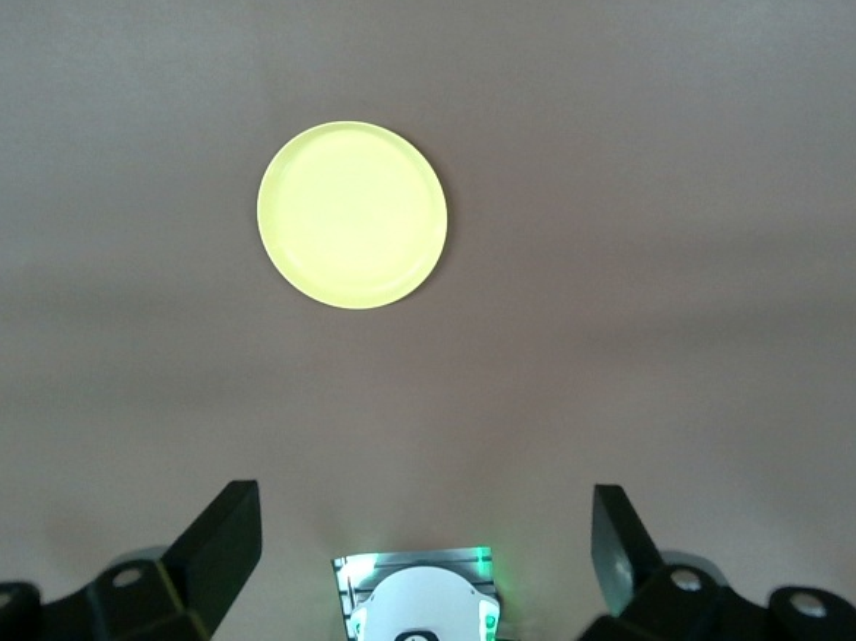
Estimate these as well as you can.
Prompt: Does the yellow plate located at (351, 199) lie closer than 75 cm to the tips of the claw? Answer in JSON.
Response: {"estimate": true}

